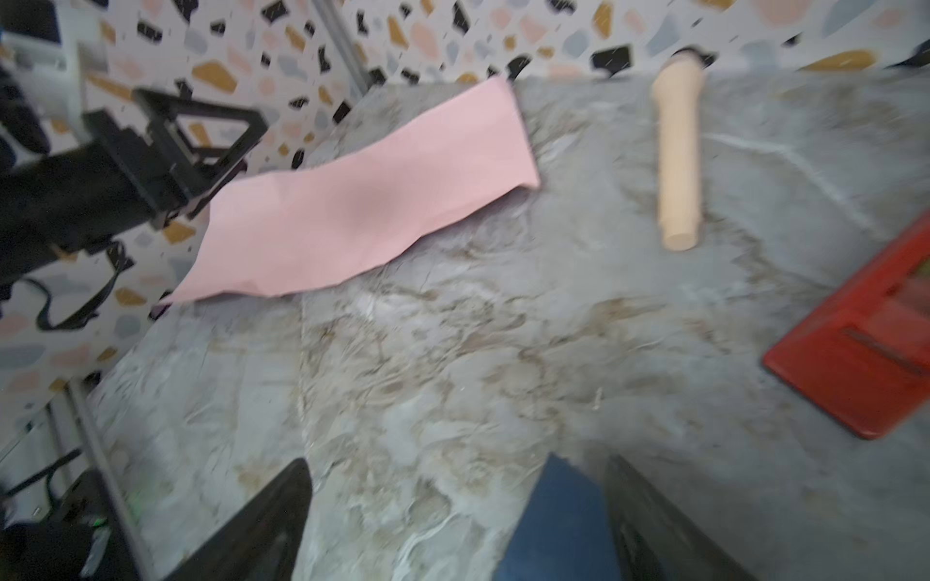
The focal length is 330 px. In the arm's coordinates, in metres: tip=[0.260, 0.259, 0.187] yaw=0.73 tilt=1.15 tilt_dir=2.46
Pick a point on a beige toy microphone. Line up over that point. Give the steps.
Beige toy microphone: at (679, 81)
Going straight down, the gripper lands at: (538, 519)
Gap right in the picture ≈ 0.209 m
Gap up in the picture ≈ 0.349 m
Picture right, in the arm's axes = (cos(yaw), sin(yaw)) = (cos(0.73), sin(0.73)) = (0.745, 0.667)
Picture up, in the arm's axes = (-sin(yaw), cos(yaw)) = (-0.667, 0.745)
Move = gap right * picture right + gap up * picture up = 0.209 * (0.745, 0.667) + 0.349 * (-0.667, 0.745) = (-0.077, 0.399) m
New position = tip + move = (0.260, 0.259) + (-0.077, 0.399) = (0.183, 0.658) m
Length of the move = sqrt((-0.077)^2 + 0.399^2) = 0.406 m
Lined up before the move (within 0.02 m)? 0.406 >= 0.02, so no
